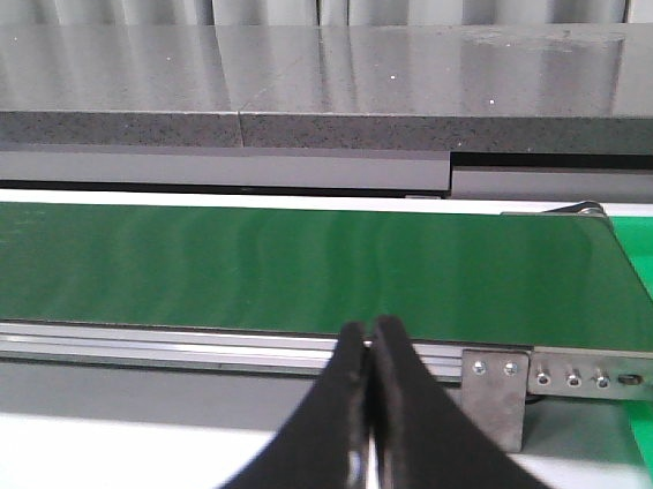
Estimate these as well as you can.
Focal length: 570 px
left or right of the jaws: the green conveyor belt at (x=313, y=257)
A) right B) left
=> B) left
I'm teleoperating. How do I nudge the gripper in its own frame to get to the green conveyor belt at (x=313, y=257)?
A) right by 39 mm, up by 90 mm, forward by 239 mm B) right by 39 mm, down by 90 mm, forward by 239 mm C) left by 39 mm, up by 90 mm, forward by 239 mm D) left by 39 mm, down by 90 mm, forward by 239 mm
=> D) left by 39 mm, down by 90 mm, forward by 239 mm
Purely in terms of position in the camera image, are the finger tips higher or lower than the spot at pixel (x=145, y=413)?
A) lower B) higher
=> B) higher
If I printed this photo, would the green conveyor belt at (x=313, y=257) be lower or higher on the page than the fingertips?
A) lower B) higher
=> B) higher
